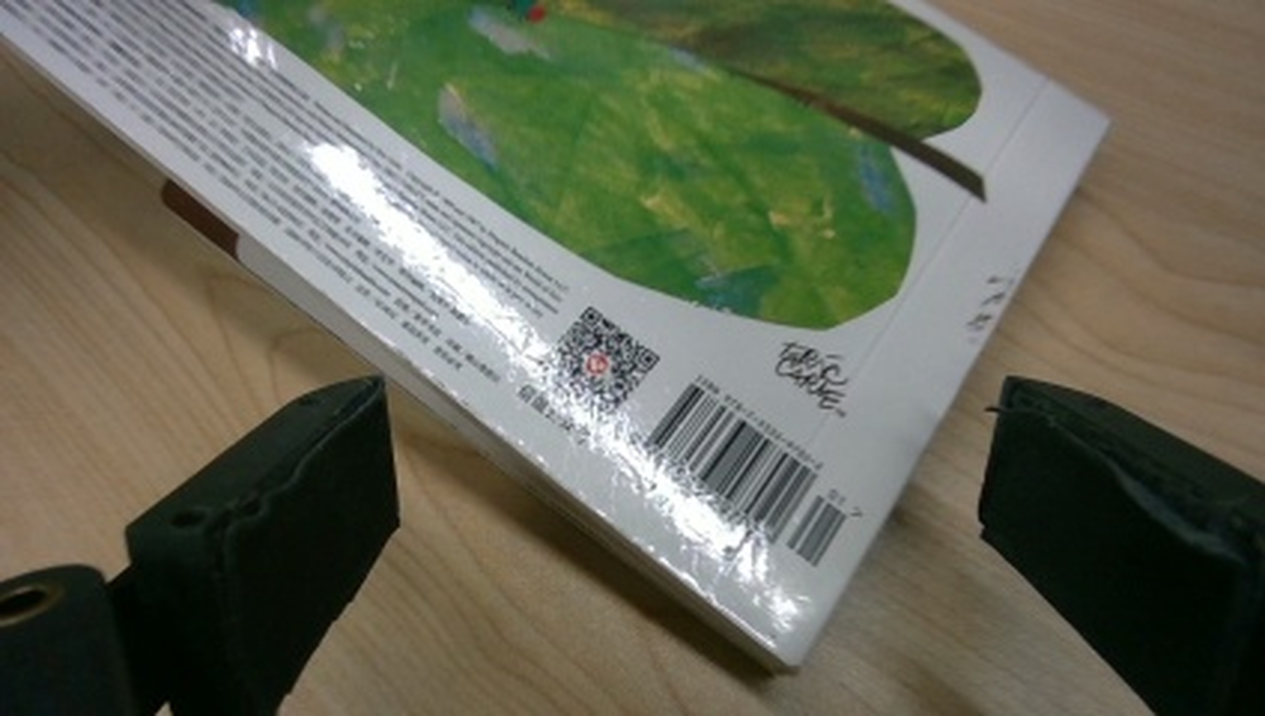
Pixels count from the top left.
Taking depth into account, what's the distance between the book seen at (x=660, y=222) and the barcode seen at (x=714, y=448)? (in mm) Best guess: 40 millimeters.
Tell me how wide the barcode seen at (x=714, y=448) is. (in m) Probably around 0.012 meters.
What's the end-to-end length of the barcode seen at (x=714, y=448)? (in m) It's about 0.023 meters long.
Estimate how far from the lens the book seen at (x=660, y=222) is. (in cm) 11.2 centimeters, roughly.
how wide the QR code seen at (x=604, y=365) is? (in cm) About 1.4 centimeters, judging by the image.
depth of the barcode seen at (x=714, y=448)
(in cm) It's about 9.8 centimeters away.
